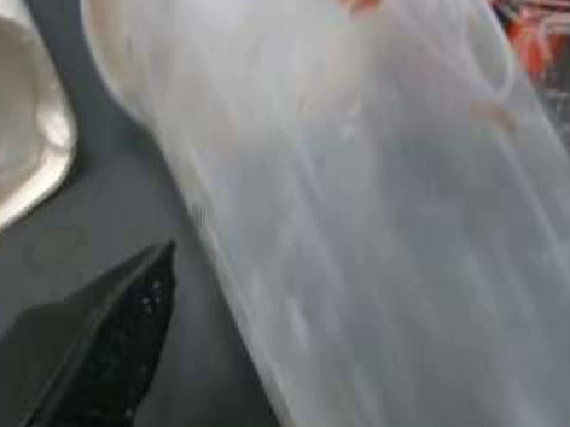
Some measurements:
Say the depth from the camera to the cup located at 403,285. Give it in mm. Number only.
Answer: 86
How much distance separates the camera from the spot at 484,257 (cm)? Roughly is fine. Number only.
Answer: 8
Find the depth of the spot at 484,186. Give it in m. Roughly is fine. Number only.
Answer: 0.09
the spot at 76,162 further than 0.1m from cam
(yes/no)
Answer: Yes.
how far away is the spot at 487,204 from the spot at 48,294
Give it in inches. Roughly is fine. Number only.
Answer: 4
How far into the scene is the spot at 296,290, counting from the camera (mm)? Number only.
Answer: 97
